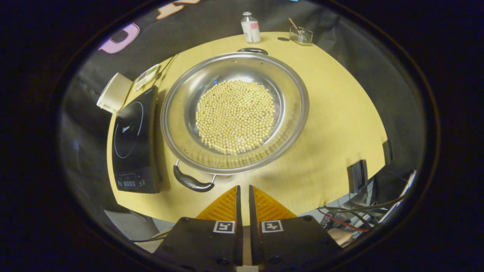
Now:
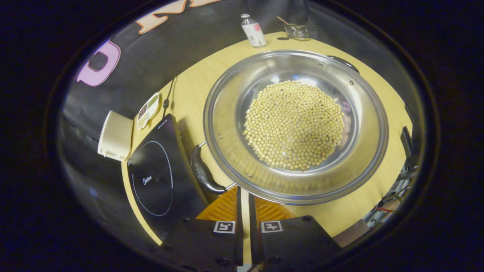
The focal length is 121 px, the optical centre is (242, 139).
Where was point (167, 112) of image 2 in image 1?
[156, 82]
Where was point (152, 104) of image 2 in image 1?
[151, 73]
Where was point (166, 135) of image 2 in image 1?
[147, 101]
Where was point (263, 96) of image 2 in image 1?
[215, 89]
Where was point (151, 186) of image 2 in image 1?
[127, 134]
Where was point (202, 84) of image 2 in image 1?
[188, 67]
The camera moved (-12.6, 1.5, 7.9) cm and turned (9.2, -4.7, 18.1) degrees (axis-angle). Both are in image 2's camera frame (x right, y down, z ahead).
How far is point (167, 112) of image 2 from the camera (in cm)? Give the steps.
In image 1: (156, 82)
Lens distortion: too large to triangulate
Estimated depth ≈ 34.0 cm
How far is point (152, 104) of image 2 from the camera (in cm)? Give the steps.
In image 1: (151, 73)
Lens distortion: too large to triangulate
Estimated depth ≈ 37.0 cm
